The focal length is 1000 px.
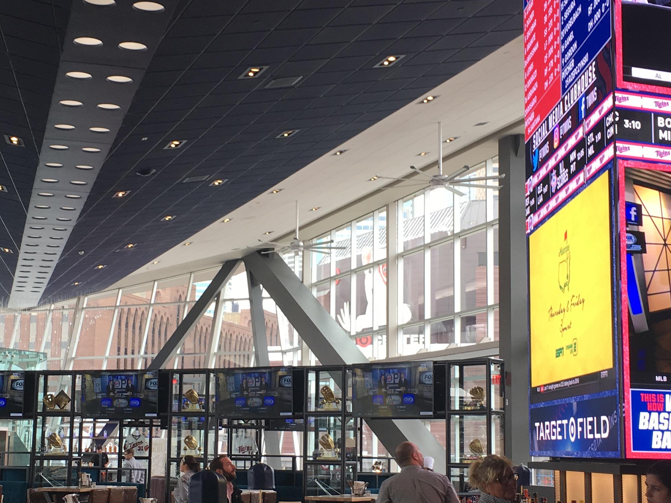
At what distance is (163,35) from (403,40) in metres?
2.33

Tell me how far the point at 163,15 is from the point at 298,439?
2118cm

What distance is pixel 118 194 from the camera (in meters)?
13.4

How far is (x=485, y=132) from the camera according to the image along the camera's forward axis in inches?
647

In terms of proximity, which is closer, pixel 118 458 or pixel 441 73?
pixel 441 73

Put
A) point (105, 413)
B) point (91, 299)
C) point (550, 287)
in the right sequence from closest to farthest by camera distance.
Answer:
1. point (550, 287)
2. point (105, 413)
3. point (91, 299)

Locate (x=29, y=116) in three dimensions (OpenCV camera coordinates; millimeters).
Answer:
(-2913, -1282, 9438)

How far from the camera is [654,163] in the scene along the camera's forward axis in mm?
4007

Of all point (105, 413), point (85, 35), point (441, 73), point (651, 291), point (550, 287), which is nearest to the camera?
point (651, 291)

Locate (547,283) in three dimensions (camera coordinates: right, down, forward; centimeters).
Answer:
(103, 16, 490)

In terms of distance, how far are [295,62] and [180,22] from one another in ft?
4.97

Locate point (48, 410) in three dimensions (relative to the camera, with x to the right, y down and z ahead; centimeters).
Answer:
(-478, 264, 1631)

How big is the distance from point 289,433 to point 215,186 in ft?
45.5

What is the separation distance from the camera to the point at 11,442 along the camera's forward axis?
18777 millimetres

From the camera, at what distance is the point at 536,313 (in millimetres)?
5101

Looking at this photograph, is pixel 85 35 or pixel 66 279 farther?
pixel 66 279

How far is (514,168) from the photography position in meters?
16.3

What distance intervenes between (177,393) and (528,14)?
38.7 ft

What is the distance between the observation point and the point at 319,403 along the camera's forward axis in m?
15.7

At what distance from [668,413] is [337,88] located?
6513 millimetres

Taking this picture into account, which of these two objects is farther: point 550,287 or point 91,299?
point 91,299

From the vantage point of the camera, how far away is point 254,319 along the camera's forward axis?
1039 inches

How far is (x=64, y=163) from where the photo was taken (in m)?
10.8
